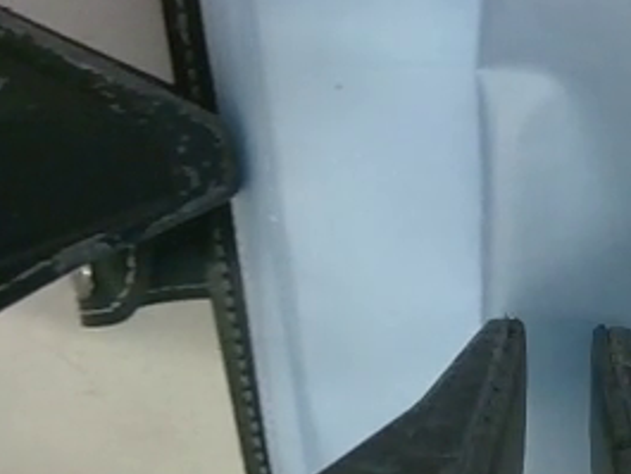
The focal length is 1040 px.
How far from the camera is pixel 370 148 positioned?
161 mm

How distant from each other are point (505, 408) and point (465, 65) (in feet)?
0.178

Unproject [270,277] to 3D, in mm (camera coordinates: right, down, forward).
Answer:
(-6, 7, 177)

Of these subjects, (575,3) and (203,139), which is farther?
(203,139)

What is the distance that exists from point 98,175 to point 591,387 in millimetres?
76

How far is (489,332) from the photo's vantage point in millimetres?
135

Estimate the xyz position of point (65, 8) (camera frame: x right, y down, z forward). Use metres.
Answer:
(-0.042, -0.040, 0.196)

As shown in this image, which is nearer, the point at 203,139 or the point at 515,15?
the point at 515,15

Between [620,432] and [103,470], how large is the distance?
14.6 centimetres

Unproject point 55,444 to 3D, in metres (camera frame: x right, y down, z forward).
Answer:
(-0.050, 0.042, 0.227)

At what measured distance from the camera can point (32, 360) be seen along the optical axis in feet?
0.735

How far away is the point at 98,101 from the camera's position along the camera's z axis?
15.6cm

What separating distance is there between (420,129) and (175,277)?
2.14 inches

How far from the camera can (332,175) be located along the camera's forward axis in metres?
0.166

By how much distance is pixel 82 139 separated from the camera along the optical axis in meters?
0.156

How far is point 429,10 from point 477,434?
0.073 metres

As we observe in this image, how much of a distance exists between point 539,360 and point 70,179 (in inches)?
2.81

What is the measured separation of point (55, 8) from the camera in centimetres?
19.7

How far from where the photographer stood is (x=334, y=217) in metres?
0.168

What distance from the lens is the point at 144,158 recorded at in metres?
0.162
